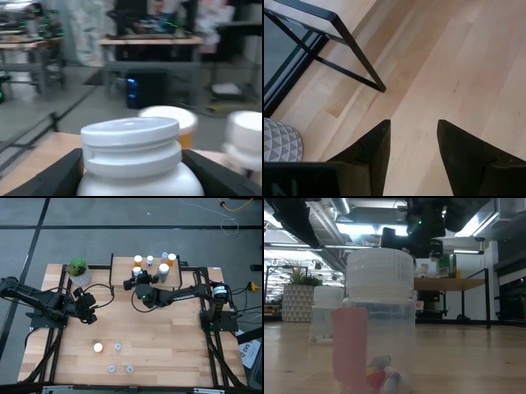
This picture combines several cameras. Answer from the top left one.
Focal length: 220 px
Q1. pointing at the cap located at (131,136): required horizontal and vertical move
A: 0.2 in to the left, 1.0 in up B: 0.2 in to the left, 1.0 in down
A1. A

Q2. State the lateral offset of the white bottle located at (133,195) with respect to the gripper tips.
A2. 0.2 in to the left

Q3. what depth is the cap located at (131,136) at
A: 2.9 in B: 13.5 in C: 6.2 in
A3. A

